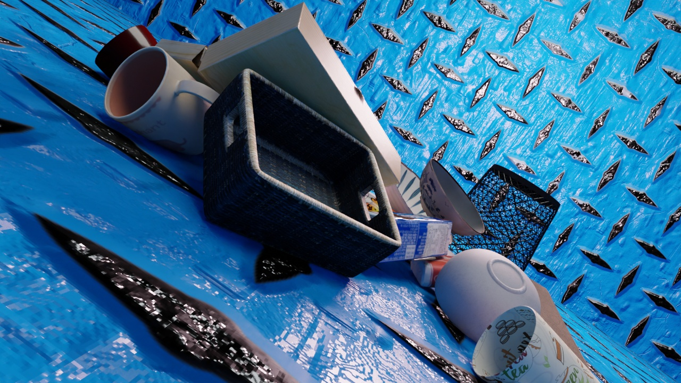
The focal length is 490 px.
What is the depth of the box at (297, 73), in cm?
60.5
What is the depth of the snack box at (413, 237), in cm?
65.2
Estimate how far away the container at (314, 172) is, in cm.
47.8
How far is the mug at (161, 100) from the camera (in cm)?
51.5
